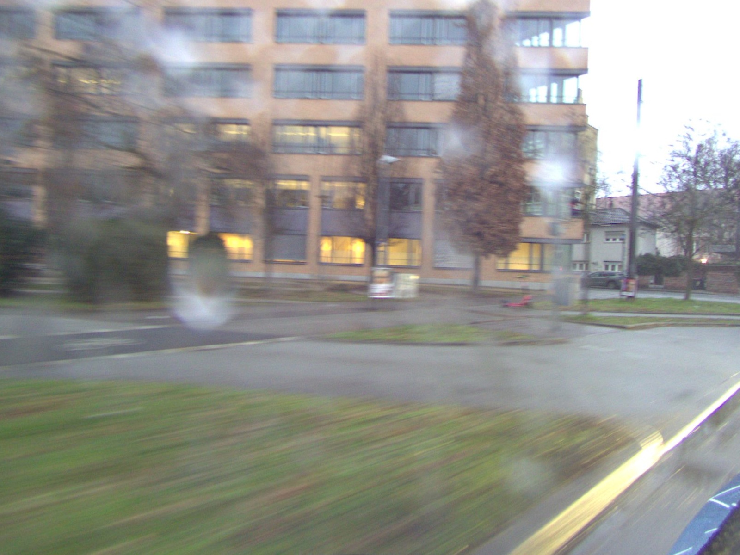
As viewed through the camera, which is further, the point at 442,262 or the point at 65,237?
the point at 442,262

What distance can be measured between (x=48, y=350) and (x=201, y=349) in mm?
2075

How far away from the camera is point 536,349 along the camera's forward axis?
840 centimetres

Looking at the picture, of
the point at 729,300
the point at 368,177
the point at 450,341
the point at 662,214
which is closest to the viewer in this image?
the point at 450,341

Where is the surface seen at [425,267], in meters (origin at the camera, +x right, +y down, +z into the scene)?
(3.61, -0.65, 29.92)

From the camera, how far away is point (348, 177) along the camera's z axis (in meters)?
18.7

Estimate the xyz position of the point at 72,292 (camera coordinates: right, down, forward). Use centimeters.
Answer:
(-725, 36, 1098)

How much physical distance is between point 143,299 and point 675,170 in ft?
72.9

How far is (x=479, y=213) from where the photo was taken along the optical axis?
20965 millimetres

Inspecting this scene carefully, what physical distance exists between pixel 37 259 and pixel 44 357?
774 centimetres

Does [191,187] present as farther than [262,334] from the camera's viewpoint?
Yes

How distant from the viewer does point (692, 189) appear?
20.9 meters

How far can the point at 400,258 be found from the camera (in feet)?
99.0

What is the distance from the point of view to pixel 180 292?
51.6 feet

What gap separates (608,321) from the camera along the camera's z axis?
42.1ft

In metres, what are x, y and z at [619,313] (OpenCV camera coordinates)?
(8.31, 1.16, 15.62)

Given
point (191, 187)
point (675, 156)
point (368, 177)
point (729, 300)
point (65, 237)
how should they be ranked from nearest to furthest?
1. point (65, 237)
2. point (191, 187)
3. point (368, 177)
4. point (675, 156)
5. point (729, 300)

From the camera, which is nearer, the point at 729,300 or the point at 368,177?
the point at 368,177

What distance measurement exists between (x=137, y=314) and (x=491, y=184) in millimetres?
15760

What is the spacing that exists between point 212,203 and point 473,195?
11.6 meters

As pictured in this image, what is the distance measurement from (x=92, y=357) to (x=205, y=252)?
12.4 m

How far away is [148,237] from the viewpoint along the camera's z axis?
1178 centimetres

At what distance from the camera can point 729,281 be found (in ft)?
138
